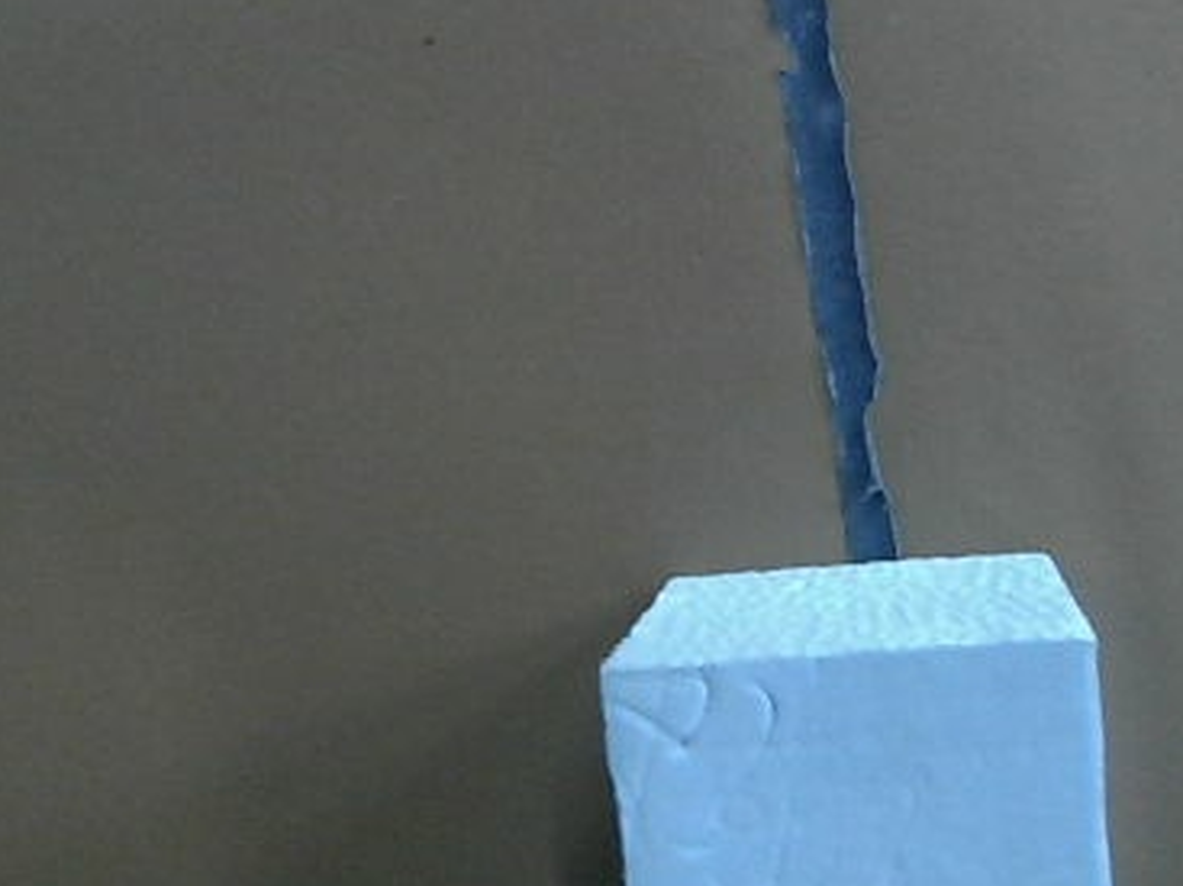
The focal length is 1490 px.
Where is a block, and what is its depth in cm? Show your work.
Location: (855, 752)
Opposite edges: (624, 828), (1100, 799)
Apparent span = sqrt((1100 - 624)**2 + (828 - 799)**2) = 477 px
Actual span ~ 5.6 cm
Distance = focal length * actual span / apparent span = 1490 * 5.6 / 477 = 17.5 cm
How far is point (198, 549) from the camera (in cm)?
24.8
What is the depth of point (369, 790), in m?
0.244
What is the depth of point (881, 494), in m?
0.236
